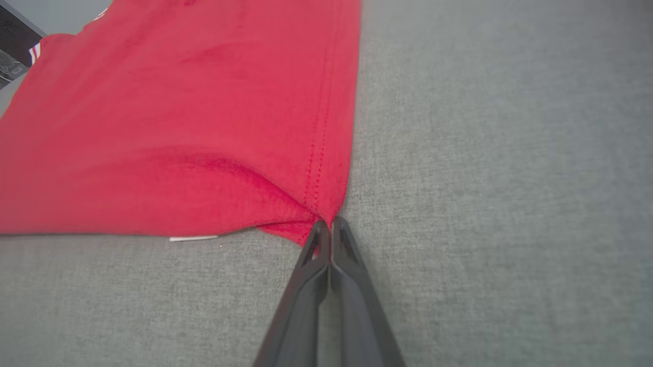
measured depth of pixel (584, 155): 0.085 meters.
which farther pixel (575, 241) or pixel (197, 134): Pixel (197, 134).
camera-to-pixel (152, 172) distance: 0.132 meters.
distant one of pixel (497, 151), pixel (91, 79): Pixel (91, 79).
